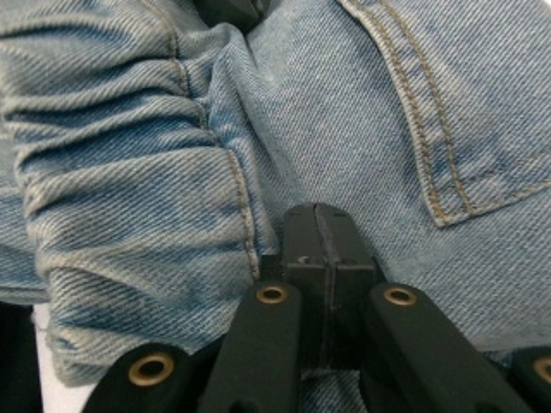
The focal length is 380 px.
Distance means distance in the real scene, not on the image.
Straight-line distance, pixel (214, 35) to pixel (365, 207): 2.9 in.
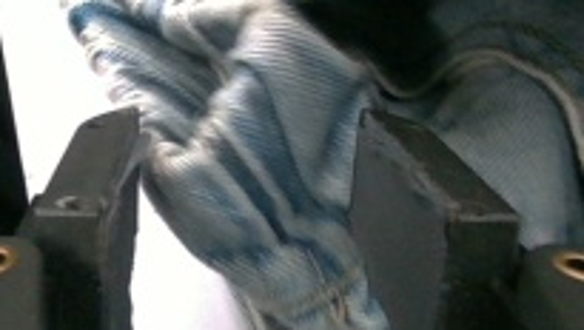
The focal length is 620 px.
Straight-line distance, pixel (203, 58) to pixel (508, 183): 2.3 in.
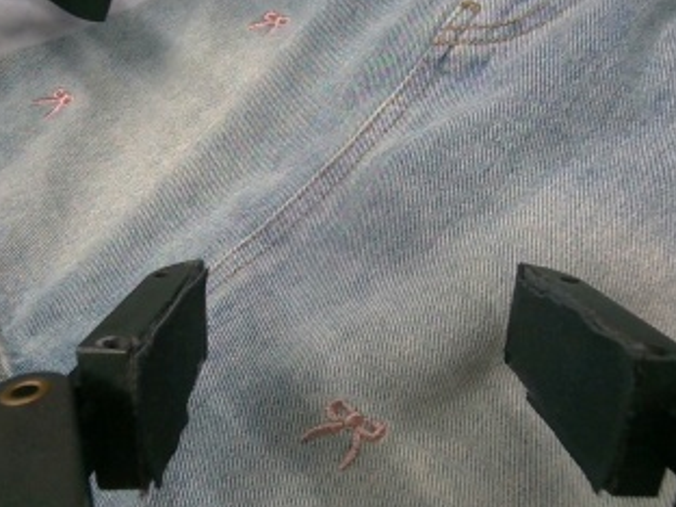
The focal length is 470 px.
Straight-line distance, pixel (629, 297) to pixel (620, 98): 2.5 in.
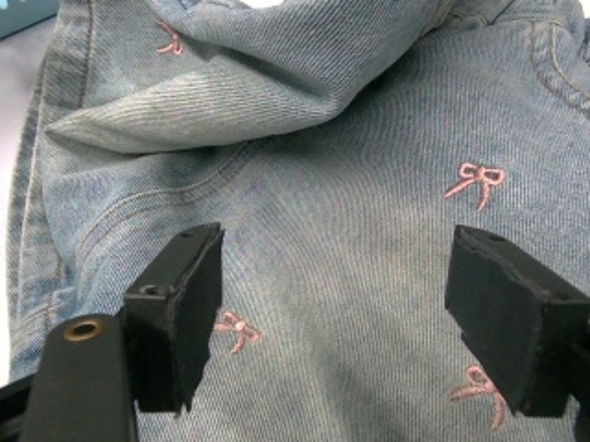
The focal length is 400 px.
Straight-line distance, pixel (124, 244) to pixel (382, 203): 4.1 in.
